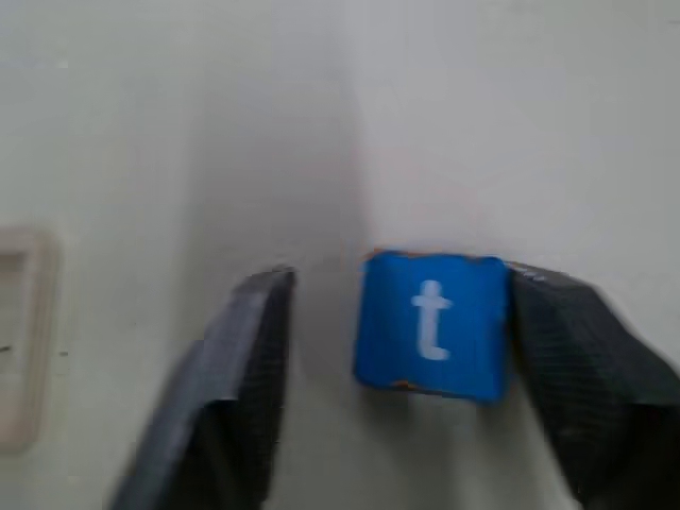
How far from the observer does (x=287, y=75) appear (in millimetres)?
132

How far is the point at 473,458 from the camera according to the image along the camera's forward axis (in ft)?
0.292

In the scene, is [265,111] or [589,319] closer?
[589,319]

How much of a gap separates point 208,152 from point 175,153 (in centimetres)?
1.0

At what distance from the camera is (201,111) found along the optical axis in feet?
0.427

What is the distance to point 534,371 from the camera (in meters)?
0.083

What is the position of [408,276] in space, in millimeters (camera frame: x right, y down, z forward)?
(17, 5, 94)

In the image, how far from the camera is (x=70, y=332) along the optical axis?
10.7cm

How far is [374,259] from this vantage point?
97 mm

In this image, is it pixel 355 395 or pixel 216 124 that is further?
pixel 216 124

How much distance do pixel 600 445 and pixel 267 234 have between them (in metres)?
0.084

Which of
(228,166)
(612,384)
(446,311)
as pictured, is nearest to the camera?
(612,384)

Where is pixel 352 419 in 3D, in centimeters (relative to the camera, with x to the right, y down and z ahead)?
(0.4, 3.7, 9.3)

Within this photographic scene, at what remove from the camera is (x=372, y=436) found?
92mm

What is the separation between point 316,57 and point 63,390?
4.64 inches

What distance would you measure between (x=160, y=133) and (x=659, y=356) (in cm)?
13.3

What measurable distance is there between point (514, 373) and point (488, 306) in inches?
0.77

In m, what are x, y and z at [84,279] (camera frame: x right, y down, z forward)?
(-0.067, 0.007, 0.112)

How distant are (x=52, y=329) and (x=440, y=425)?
0.099 metres

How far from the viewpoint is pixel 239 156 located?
12.3cm

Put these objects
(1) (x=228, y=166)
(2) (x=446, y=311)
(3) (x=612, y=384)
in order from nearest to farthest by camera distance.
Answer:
(3) (x=612, y=384), (2) (x=446, y=311), (1) (x=228, y=166)

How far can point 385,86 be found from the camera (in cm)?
12.7

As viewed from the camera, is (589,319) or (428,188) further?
(428,188)
